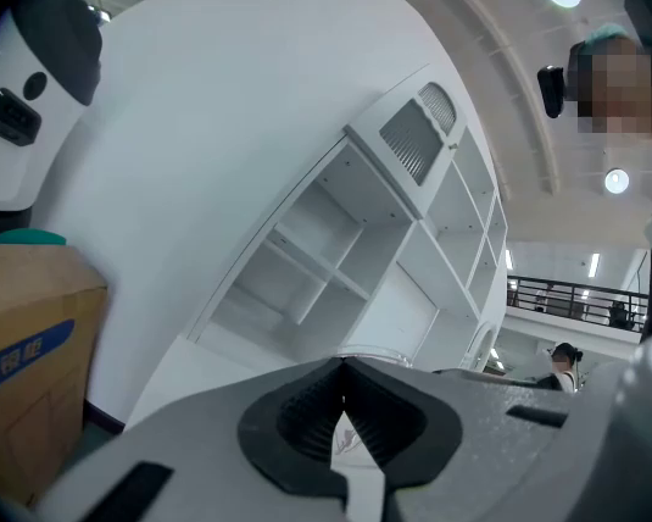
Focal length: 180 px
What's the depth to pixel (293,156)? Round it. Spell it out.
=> Thirty-seven centimetres
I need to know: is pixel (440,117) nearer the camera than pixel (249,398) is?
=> No
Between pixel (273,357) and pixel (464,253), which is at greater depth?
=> Pixel (464,253)
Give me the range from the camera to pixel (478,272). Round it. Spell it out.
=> Eighty-four centimetres
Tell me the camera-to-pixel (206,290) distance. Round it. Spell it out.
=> Twenty-nine centimetres
